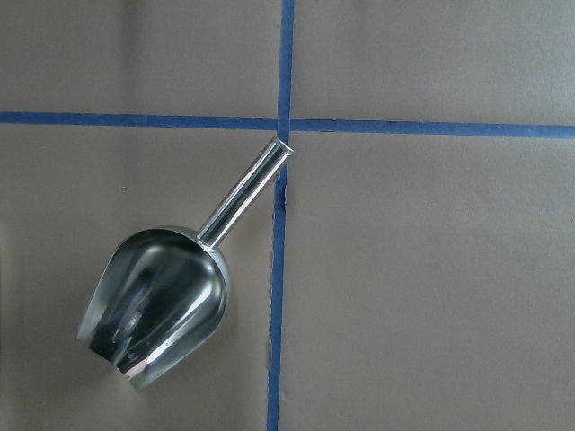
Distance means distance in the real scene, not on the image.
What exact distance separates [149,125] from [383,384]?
29.4 cm

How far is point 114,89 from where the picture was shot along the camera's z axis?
35.0 centimetres

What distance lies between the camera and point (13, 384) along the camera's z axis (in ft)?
1.194

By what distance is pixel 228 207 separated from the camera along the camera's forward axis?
30.1 centimetres

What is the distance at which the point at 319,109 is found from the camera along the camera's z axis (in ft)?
1.126

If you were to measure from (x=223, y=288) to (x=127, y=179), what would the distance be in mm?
129

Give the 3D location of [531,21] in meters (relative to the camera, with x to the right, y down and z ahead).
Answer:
(0.195, -0.156, 0.333)

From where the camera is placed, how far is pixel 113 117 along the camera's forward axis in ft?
1.150

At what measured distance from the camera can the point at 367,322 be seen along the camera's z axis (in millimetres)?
349

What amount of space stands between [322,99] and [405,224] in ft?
0.406

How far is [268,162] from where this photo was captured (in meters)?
0.291

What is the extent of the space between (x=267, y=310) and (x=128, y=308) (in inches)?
4.39

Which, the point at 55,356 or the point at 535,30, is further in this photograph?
the point at 55,356

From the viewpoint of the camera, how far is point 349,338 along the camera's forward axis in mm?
350

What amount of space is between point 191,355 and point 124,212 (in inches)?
5.32

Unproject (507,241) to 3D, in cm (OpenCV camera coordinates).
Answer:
(18.0, 2.3, 34.1)

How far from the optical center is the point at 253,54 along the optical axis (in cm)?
34.4

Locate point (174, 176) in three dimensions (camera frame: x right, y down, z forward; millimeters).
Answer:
(-96, -32, 351)

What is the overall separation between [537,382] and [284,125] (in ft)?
0.987

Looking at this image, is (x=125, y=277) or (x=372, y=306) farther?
(x=372, y=306)
